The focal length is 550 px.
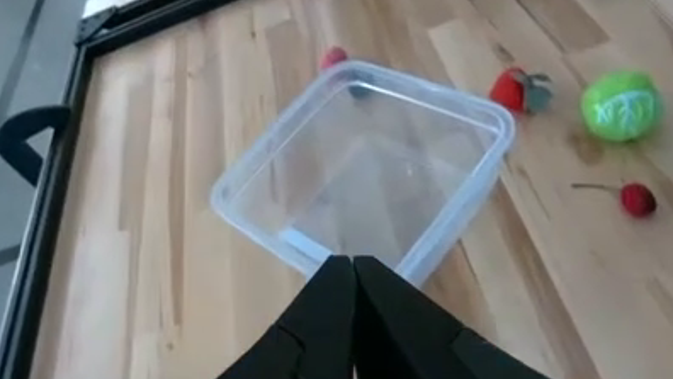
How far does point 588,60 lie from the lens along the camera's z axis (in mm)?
460

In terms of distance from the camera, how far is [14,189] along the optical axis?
210.1 centimetres

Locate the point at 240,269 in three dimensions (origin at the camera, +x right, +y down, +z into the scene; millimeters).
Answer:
(-75, 62, 426)

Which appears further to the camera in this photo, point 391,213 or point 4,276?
point 4,276

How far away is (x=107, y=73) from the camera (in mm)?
682

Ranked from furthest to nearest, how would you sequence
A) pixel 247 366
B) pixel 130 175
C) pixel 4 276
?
pixel 4 276, pixel 130 175, pixel 247 366

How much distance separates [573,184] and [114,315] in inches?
14.31

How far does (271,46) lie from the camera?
2.011 ft

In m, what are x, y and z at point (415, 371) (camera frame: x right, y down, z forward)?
(0.009, 0.021, 0.065)

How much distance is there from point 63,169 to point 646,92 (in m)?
0.54

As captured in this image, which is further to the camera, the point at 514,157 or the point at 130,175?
the point at 130,175

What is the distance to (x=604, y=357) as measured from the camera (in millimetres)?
318

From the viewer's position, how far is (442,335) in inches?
2.83

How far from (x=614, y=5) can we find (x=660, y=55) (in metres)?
0.07

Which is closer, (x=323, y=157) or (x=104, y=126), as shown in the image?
(x=323, y=157)

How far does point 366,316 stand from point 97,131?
0.60m

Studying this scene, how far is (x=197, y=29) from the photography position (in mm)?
680

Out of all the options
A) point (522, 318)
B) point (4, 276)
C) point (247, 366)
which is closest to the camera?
point (247, 366)

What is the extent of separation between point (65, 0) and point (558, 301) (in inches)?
132.58

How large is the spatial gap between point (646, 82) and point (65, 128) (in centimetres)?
56.9

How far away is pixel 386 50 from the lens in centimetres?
54.8

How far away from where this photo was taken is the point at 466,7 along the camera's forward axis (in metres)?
0.55

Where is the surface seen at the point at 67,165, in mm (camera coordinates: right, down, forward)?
(-294, -26, 584)
